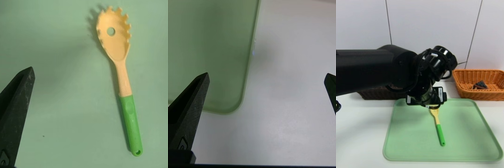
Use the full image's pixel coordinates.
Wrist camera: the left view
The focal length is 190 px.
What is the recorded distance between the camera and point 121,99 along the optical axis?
0.720ft

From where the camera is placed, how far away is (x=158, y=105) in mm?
238

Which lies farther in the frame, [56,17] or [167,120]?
[167,120]

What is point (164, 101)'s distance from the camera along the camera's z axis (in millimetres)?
238

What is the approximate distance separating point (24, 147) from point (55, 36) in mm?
133

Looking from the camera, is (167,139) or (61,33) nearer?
(61,33)

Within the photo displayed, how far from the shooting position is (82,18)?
219 millimetres

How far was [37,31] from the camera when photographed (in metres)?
0.215

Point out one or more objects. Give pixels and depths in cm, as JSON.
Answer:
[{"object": "yellow slotted spatula", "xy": [124, 81], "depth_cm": 21.6}]

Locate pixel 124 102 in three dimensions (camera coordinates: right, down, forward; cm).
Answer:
(4.7, 2.2, 21.9)

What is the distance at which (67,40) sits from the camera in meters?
0.219

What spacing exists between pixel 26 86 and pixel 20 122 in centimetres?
2.0

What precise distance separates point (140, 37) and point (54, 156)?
0.176m

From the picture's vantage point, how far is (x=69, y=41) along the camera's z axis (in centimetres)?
21.9

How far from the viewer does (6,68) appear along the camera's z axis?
0.214 m

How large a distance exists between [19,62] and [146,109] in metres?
0.161

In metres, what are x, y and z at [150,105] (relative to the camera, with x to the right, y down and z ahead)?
(0.083, 0.027, 0.236)
